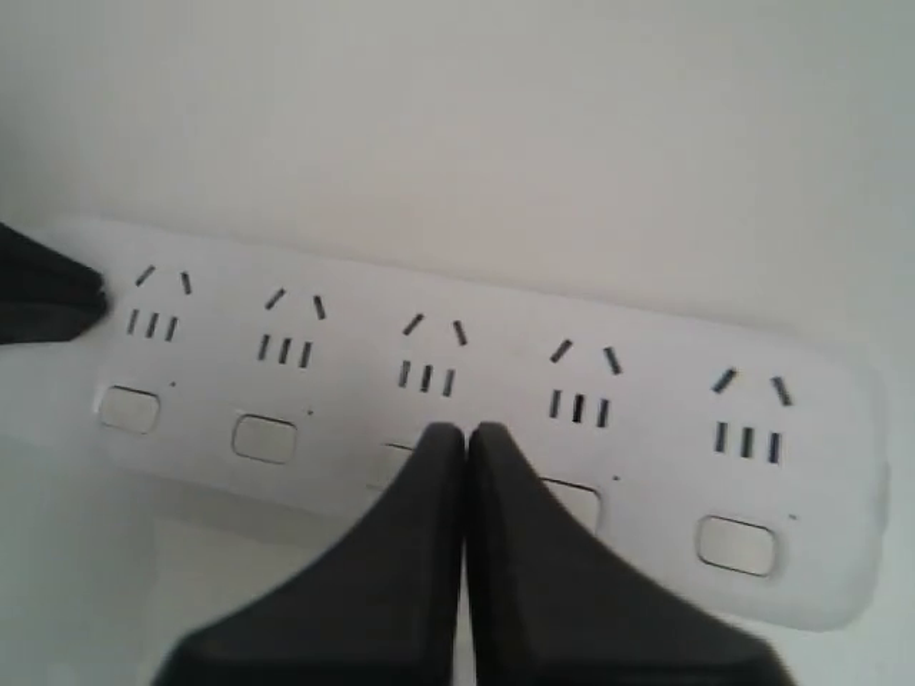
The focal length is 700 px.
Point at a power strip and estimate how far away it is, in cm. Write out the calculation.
Location: (275, 375)
Edge pixels: (108, 319), (885, 506)
Apparent size = sqrt((885 - 108)^2 + (506 - 319)^2) = 799 px
Actual size: about 22.5 cm
Depth = focal length * actual size / apparent size = 700 * 22.5 / 799 = 19.7 cm
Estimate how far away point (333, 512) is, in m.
0.198
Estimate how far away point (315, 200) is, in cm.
25.3
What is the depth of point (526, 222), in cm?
24.0
